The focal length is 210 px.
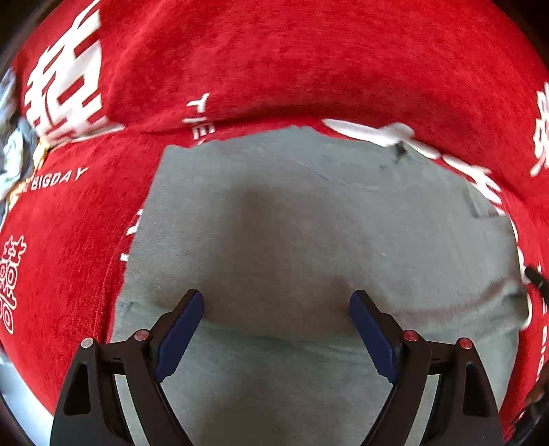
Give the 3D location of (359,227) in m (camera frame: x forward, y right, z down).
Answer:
(0.177, 0.073, -0.006)

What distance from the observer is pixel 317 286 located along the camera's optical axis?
0.150 metres

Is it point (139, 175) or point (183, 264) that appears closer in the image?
point (183, 264)

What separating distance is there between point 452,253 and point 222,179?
0.801 feet

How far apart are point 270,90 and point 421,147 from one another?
0.696 ft

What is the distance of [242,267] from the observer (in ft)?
0.507

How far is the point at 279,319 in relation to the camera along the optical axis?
0.451 ft

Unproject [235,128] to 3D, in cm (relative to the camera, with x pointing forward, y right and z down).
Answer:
(25.3, -5.4, -14.1)

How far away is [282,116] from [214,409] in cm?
29.8

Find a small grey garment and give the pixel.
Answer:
(309, 223)

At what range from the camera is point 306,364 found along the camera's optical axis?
124 mm

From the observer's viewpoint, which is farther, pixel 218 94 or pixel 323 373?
pixel 218 94

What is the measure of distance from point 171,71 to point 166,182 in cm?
14.8

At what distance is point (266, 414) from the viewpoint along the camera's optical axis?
105 mm

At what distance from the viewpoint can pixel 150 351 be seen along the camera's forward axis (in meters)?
0.064

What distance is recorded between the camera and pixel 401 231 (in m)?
0.176

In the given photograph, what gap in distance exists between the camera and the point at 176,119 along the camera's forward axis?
0.233 meters

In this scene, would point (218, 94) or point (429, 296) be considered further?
point (218, 94)
